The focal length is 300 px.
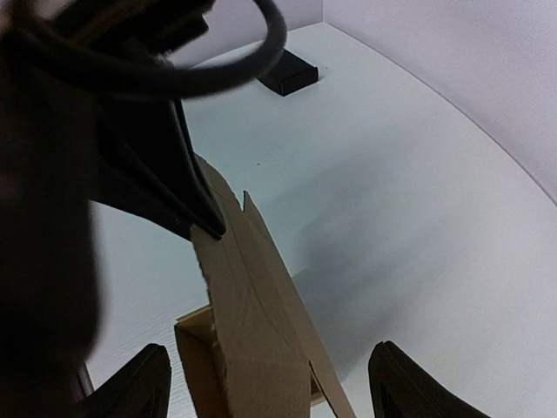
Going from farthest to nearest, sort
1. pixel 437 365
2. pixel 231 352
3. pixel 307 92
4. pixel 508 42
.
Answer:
1. pixel 307 92
2. pixel 508 42
3. pixel 437 365
4. pixel 231 352

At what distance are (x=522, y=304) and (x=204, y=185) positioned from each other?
0.40 metres

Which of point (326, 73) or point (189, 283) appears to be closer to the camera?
point (189, 283)

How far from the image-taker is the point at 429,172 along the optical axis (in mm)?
390

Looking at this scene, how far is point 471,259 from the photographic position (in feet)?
1.04

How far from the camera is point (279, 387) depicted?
9.6cm

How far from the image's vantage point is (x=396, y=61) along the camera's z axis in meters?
0.56

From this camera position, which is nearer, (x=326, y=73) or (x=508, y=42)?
(x=508, y=42)

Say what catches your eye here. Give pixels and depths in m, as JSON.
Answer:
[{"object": "black block", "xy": [287, 74], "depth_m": 0.489}]

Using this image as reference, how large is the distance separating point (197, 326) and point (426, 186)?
0.34 metres

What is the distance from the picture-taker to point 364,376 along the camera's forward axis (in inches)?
10.55

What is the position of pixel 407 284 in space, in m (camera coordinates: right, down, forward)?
(0.156, 0.086, 0.314)

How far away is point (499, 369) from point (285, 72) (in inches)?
21.69

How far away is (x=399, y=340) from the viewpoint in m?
0.28

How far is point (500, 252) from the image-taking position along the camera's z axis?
12.38 inches

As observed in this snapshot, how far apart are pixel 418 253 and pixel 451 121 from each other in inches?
10.62

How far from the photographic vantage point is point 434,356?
10.48 inches

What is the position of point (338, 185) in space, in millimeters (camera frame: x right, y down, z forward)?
(89, -32, 393)
